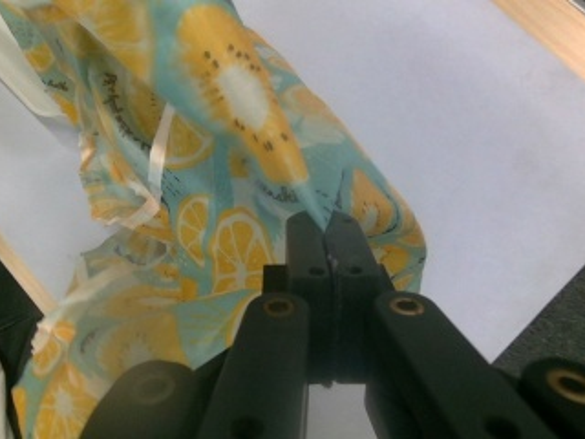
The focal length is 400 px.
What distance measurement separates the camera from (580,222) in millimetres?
362

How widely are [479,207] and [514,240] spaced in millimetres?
42

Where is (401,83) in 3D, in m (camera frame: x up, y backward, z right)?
(0.130, -0.381, 0.104)

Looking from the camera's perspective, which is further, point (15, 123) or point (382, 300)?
point (15, 123)

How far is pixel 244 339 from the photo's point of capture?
0.064m

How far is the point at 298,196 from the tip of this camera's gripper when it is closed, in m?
0.014

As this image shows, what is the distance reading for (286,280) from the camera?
0.287 feet

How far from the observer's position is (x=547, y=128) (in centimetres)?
37.2

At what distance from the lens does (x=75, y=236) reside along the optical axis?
372mm

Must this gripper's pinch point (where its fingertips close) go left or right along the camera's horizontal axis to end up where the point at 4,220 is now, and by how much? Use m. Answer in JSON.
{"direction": "left", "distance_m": 0.285}

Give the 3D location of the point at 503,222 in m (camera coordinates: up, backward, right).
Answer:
(-0.002, -0.364, 0.192)

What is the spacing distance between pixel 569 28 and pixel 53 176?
524 mm

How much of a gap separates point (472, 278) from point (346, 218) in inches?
11.36

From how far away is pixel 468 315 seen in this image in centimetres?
35.6

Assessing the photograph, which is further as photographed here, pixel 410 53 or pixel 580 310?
pixel 580 310

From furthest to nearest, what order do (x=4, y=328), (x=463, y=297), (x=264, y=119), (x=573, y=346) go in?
(x=573, y=346), (x=4, y=328), (x=463, y=297), (x=264, y=119)

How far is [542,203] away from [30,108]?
19.58 inches

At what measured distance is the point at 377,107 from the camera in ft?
1.244

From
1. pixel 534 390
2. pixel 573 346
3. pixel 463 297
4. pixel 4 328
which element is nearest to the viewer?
pixel 534 390

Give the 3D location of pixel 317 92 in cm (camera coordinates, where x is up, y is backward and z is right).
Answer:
(12.2, -38.2, 2.4)

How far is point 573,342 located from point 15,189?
1.206m

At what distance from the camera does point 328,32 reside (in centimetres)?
38.9

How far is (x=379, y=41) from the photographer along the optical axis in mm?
387

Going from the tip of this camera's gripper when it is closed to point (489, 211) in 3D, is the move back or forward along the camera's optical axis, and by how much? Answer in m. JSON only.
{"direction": "forward", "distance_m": 0.253}

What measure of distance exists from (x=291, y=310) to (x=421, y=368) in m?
0.025

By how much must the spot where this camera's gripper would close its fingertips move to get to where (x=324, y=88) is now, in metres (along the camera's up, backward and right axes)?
(0.132, -0.270, 0.024)

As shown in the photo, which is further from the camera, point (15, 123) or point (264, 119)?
point (15, 123)
